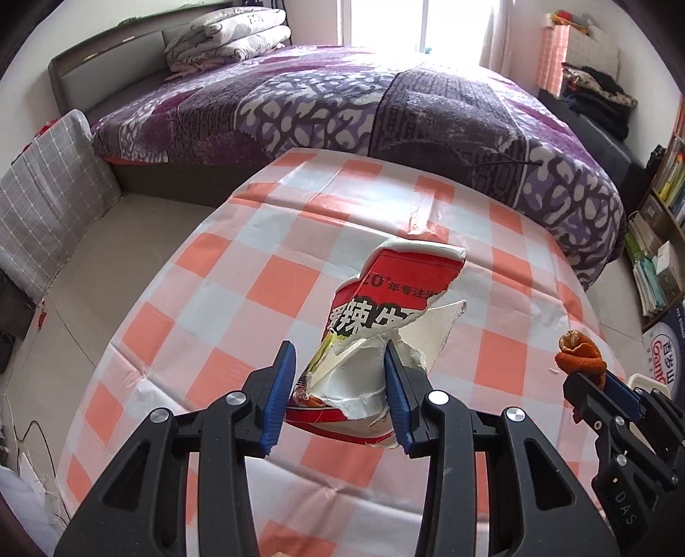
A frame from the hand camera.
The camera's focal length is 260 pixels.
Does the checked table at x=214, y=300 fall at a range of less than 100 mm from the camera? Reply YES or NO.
NO

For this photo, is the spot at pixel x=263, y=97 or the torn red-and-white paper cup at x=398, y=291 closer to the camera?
the torn red-and-white paper cup at x=398, y=291

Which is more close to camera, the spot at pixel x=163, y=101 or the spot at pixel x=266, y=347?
the spot at pixel x=266, y=347

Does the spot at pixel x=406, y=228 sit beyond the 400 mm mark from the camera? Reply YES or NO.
NO

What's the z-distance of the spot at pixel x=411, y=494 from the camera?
148 mm

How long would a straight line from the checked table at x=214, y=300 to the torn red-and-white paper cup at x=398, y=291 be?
205 mm

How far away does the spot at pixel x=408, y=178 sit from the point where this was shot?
356 mm

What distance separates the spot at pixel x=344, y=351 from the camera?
97 mm

